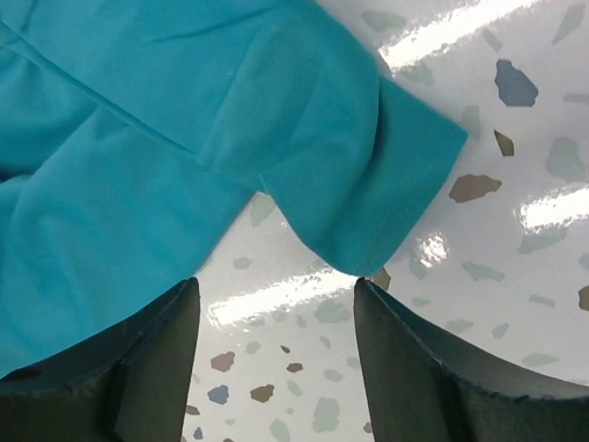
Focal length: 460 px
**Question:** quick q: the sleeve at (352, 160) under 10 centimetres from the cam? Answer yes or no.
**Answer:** no

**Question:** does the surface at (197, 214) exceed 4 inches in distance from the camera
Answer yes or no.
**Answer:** yes

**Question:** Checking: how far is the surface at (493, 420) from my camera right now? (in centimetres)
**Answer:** approx. 5.3 centimetres

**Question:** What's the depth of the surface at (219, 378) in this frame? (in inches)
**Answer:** approx. 11.1 inches

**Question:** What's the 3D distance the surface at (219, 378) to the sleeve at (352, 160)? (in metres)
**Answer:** approx. 0.171 metres

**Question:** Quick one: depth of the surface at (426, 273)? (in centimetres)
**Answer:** approx. 21.9 centimetres

